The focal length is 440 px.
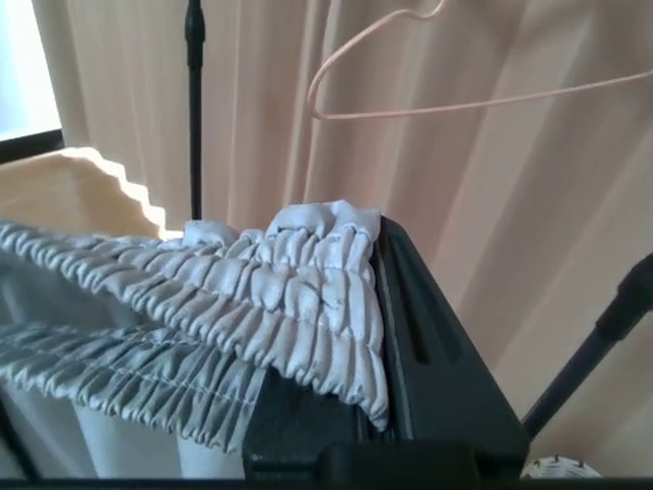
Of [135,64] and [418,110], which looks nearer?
[418,110]

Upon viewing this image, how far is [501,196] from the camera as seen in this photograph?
0.67 metres

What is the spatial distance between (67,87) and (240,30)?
798mm

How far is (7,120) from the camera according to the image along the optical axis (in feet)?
5.35

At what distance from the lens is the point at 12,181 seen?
1.53 metres

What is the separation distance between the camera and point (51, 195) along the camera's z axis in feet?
4.83

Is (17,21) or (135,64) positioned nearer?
(135,64)

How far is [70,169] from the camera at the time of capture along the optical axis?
1.57 metres

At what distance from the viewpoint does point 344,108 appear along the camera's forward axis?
73.4cm

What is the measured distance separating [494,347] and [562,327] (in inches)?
5.09

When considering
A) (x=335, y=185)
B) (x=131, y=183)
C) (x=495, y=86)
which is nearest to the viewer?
(x=495, y=86)

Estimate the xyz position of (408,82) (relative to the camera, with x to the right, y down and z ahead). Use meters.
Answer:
(0.124, -0.244, 0.668)

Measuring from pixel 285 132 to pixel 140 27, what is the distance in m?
0.43

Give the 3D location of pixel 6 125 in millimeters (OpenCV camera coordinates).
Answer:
(-1198, -445, 1641)

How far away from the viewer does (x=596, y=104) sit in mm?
537

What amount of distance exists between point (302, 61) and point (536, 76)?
0.39 m

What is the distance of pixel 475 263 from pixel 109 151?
1.13 m

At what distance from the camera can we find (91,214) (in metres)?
1.43

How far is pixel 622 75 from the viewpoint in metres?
0.51

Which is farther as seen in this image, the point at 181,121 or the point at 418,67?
the point at 181,121

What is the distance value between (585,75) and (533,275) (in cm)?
29.6

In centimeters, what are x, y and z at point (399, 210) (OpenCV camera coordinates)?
(12.6, -5.9, 77.1)

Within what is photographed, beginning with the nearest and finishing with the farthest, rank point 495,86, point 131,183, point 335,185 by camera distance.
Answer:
point 495,86 → point 335,185 → point 131,183
